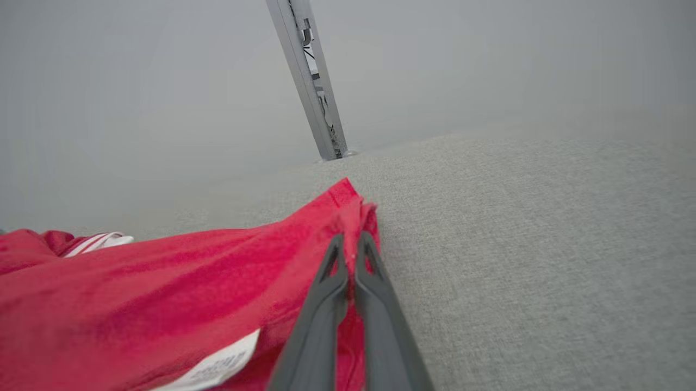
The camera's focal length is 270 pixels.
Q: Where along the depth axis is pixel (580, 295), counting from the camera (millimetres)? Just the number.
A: 131
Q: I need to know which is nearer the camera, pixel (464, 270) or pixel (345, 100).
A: pixel (464, 270)
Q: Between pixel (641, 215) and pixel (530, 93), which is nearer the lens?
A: pixel (641, 215)
